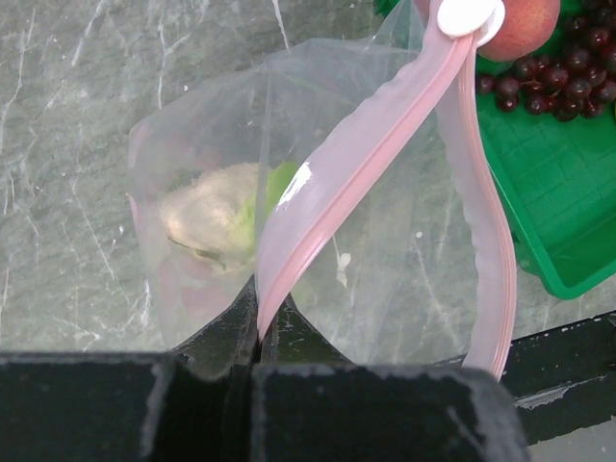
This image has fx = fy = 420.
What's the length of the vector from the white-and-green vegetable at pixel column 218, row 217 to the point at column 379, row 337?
About 202 mm, straight-line.
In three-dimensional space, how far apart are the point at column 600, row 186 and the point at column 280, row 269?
Around 457 mm, point to point.
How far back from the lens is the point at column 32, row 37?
It's roughly 355 mm from the lens.
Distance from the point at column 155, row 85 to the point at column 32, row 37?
Around 115 mm.
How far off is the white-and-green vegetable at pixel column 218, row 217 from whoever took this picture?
The camera is 356 mm from the white-and-green vegetable at pixel column 218, row 217.
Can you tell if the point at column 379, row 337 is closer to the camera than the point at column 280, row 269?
no
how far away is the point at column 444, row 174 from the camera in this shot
416 mm from the camera.
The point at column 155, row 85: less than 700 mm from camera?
yes
